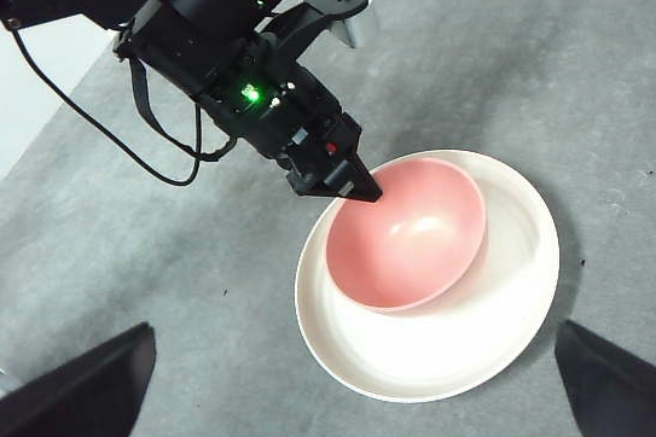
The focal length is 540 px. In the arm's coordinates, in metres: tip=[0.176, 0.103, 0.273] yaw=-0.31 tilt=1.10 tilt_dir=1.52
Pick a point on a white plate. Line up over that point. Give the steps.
White plate: at (433, 351)
Spot straight below the gripper: below the picture
Gap right in the picture ≈ -0.060 m
Gap up in the picture ≈ 0.103 m
Picture right, in the arm's axes = (cos(yaw), sin(yaw)) = (cos(-0.31), sin(-0.31)) = (0.952, -0.305)
Picture up, in the arm's axes = (-sin(yaw), cos(yaw)) = (0.305, 0.952)
Move = gap right * picture right + gap up * picture up = -0.060 * (0.952, -0.305) + 0.103 * (0.305, 0.952) = (-0.026, 0.116) m
New position = tip + move = (0.176, 0.103) + (-0.026, 0.116) = (0.150, 0.219) m
Distance to move = sqrt((-0.026)^2 + 0.116^2) = 0.119 m
Lined up before the move (within 0.02 m)? 0.119 >= 0.02, so no
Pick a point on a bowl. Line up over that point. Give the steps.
Bowl: at (402, 246)
Spot straight below the gripper: below the picture
Gap right in the picture ≈ -0.075 m
Gap up in the picture ≈ 0.192 m
Picture right, in the arm's axes = (cos(yaw), sin(yaw)) = (cos(-0.31), sin(-0.31)) = (0.952, -0.305)
Picture up, in the arm's axes = (-sin(yaw), cos(yaw)) = (0.305, 0.952)
Move = gap right * picture right + gap up * picture up = -0.075 * (0.952, -0.305) + 0.192 * (0.305, 0.952) = (-0.013, 0.206) m
New position = tip + move = (0.176, 0.103) + (-0.013, 0.206) = (0.163, 0.309) m
Distance to move = sqrt((-0.013)^2 + 0.206^2) = 0.206 m
Lined up before the move (within 0.02 m)? 0.206 >= 0.02, so no
